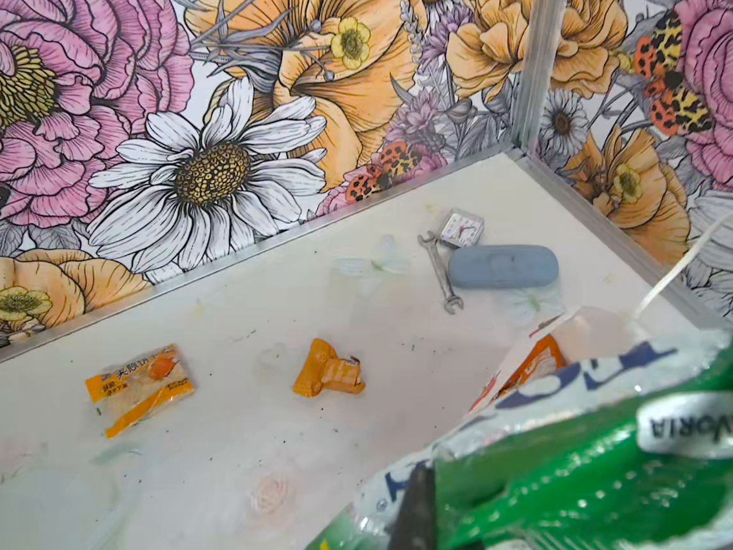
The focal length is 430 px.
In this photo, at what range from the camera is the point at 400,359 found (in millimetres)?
576

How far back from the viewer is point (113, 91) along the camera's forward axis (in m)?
0.53

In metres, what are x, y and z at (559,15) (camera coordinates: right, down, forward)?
(0.321, -0.404, 0.658)

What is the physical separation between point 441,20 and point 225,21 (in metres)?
0.30

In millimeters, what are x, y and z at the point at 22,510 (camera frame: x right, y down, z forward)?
(-349, 226, 534)

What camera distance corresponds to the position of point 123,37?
1.626 feet

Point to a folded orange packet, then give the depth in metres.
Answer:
(328, 372), 0.560 metres

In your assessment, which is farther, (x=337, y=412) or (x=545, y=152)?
(x=545, y=152)

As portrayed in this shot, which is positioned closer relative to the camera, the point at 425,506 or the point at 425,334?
the point at 425,506

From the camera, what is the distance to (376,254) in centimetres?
68.9

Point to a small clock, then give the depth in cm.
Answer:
(461, 228), 66.8 cm

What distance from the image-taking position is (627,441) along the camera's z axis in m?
0.07

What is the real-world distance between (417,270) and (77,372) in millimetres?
456

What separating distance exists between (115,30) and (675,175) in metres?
0.73

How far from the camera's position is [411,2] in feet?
1.92

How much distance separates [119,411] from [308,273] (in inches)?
10.65

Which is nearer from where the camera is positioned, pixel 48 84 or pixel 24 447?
pixel 48 84

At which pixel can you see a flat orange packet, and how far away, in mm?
[141,388], 574 mm

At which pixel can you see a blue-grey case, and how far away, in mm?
(504,266), 601 mm

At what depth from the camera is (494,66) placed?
718 mm

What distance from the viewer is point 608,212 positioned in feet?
2.40

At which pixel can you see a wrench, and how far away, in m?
[441,270], 0.653 m
